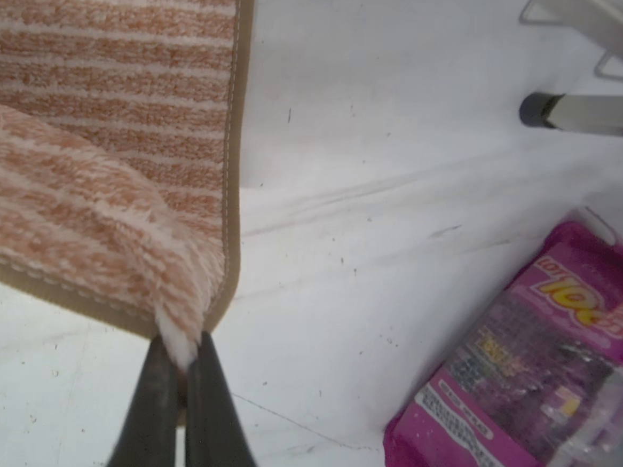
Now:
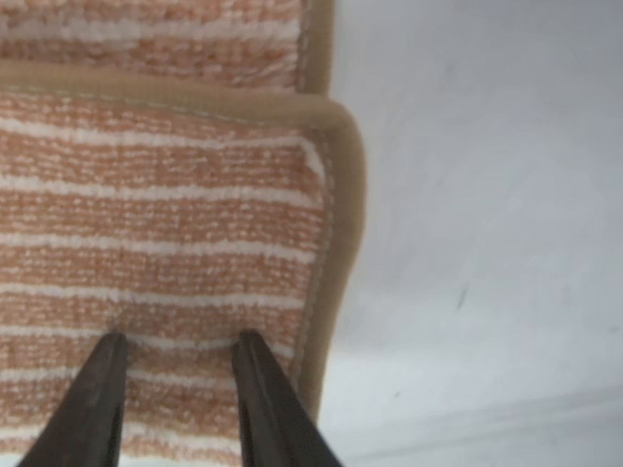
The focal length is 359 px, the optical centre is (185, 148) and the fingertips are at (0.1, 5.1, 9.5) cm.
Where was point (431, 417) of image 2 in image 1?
[287, 201]
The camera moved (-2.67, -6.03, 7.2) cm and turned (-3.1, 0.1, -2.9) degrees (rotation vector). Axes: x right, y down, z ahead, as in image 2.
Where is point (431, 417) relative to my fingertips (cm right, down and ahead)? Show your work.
Match in image 1: (287, 201)
Lens distortion: small
With the camera's turn undone = (287, 201) rotated by (3.1, -0.1, 2.9) degrees = (283, 186)
Parallax in y = 186 - 417 = -231 px
Pixels from centre = 186 - 148 = 38 px
Depth = (focal length * move down - pixels from centre * move ahead) / parallax = (359 * (-6.03) - 38 * 7.2) / (-231) = (-2164.77 - 273.6) / (-231) = -2438.37 / (-231) = 10.6 cm
Right of the camera: about 7.3 cm
Down from the camera: about 7.5 cm
Offset = (right, down, depth) - fingertips = (7.3, 7.5, 10.6) - (0.1, 5.1, 9.5) = (7.2, 2.4, 1.1) cm
Between the fingers? no
